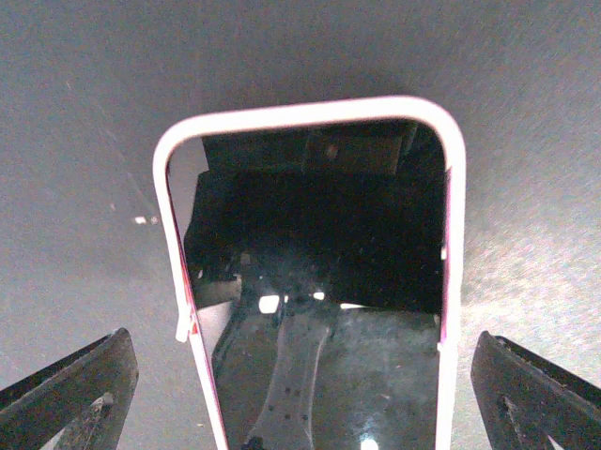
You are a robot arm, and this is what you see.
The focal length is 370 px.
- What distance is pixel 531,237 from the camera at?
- 10.2 cm
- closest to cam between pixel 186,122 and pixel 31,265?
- Pixel 186,122
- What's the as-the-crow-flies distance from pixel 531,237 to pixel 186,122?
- 9.9 cm
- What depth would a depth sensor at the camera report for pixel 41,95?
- 10.0 cm
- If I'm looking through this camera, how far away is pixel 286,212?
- 10.2 cm
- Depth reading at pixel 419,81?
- 9.0 cm
